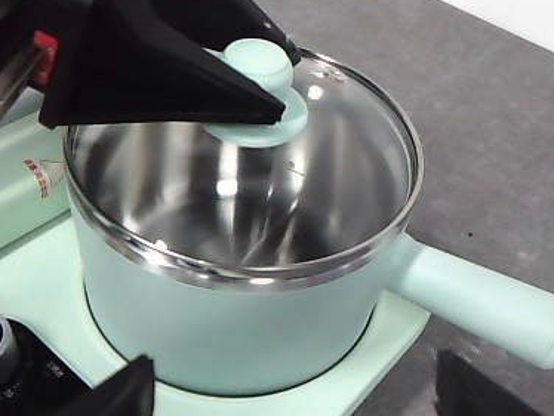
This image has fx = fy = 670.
distance camera the steamer at (239, 307)
A rough figure will do. Reply in plain English.
That's 0.26 m.
i need the depth for the lid at (328, 151)
A rough figure will do. Reply in plain English.
Maybe 0.32 m.
How far off is the spot at (387, 324) from whoever took this picture? A rough figure will do. Reply in plain English.
Its depth is about 0.34 m.
Now determine: the spot at (108, 39) or the spot at (385, 378), which is farther from the camera? Reply in plain English.
The spot at (385, 378), by depth.
Can you tell me which is farther away, the spot at (291, 378) or the spot at (185, 82)? Reply in plain English.
It's the spot at (291, 378).
What's the depth to the spot at (37, 292)? A rough figure will do. Reply in plain English.
0.34 m.
Distance from camera to the spot at (476, 131): does it exceed 0.4 m?
yes
